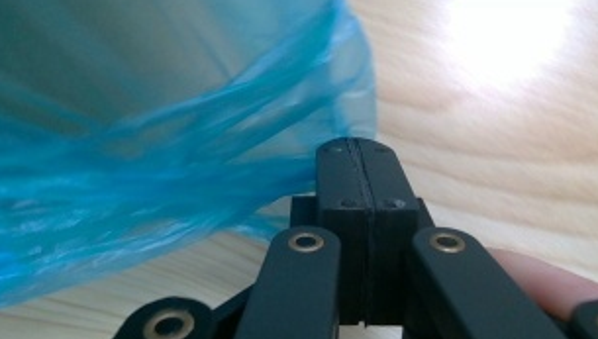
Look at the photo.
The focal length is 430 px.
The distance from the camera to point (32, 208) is 105 millimetres.
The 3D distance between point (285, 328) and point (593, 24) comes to 182 millimetres.
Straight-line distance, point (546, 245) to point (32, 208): 135 millimetres.
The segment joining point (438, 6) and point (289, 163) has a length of 103 millimetres.
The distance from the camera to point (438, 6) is 172 millimetres.
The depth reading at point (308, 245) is 75 millimetres.
